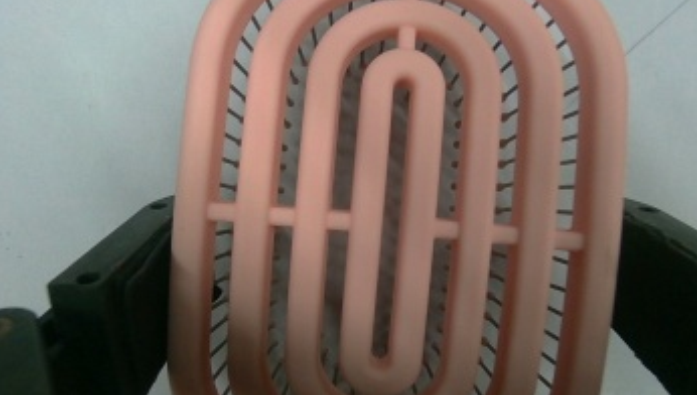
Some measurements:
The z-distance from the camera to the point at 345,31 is 2.7 in.
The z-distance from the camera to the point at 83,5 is 4.1 in.
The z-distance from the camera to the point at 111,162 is 4.1 in.
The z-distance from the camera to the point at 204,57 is 2.7 in.
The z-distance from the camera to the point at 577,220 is 2.7 in.
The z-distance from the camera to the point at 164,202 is 3.2 in.
